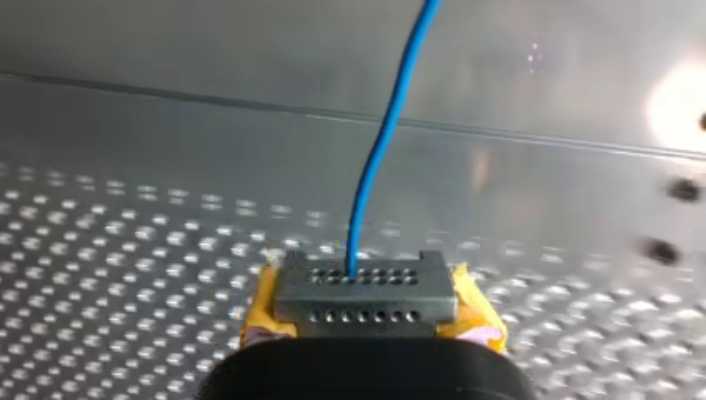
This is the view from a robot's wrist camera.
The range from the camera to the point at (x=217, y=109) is 25.9 cm.
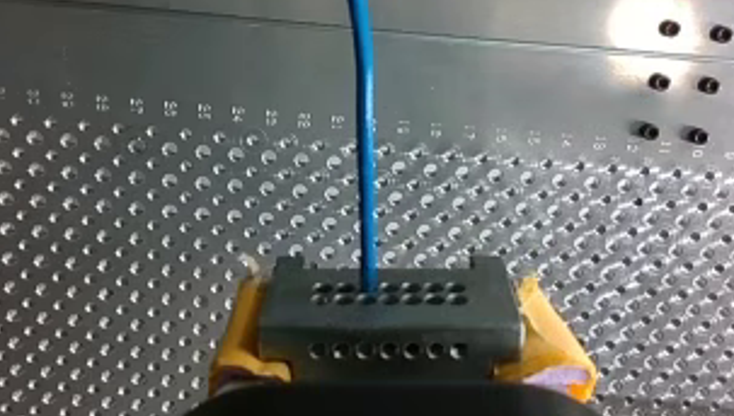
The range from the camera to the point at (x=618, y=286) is 47.3 cm.
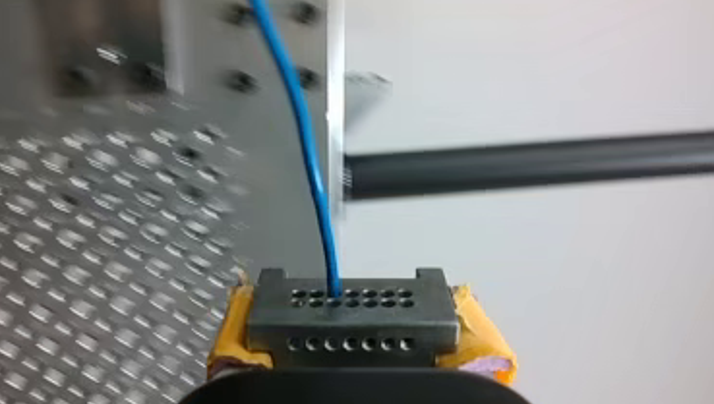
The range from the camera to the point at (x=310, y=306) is 11.4 cm.
